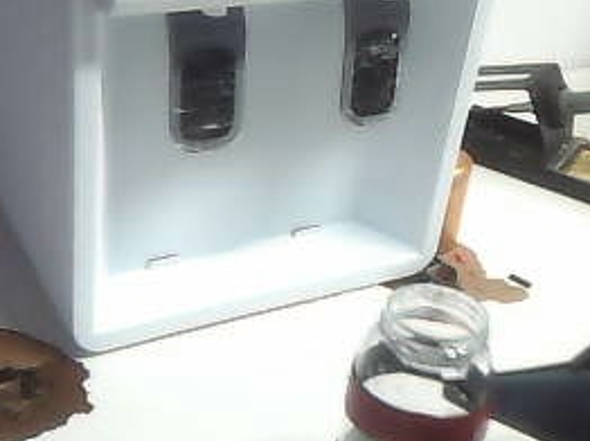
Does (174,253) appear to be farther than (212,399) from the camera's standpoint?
Yes

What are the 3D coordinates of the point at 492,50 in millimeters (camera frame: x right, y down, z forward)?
(189, -163, 986)

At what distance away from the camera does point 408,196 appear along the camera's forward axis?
684 mm

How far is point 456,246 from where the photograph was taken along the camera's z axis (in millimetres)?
743

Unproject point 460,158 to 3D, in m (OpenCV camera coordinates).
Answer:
(0.116, -0.043, 0.719)

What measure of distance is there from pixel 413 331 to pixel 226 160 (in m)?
0.229

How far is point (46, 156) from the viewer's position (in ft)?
1.909

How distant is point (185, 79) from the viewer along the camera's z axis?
530 millimetres

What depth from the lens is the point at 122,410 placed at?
22.45 inches

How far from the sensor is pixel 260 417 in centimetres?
57.5

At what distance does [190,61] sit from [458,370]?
0.696 ft

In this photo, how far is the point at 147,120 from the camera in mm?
582

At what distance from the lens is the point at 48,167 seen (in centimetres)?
58.2

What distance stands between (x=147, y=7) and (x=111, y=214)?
0.174 metres

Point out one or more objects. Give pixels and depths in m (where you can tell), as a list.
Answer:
- water bottle [431, 349]
- gray-black baffle [370, 70]: 0.585 m

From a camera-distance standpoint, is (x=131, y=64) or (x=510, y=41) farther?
(x=510, y=41)

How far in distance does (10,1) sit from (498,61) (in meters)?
0.552
